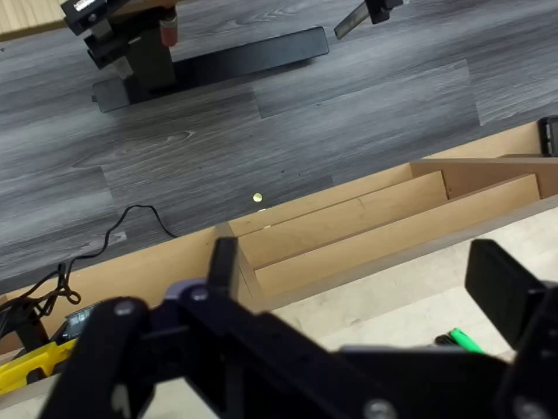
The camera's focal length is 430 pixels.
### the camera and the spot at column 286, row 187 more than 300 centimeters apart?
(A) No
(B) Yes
(A)

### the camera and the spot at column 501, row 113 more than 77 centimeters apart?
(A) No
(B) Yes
(B)

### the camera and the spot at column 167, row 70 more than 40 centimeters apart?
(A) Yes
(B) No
(A)

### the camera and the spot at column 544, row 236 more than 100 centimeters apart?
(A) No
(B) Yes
(A)

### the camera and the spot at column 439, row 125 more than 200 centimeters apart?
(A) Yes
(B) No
(B)

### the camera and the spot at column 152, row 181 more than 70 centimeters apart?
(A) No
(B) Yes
(B)

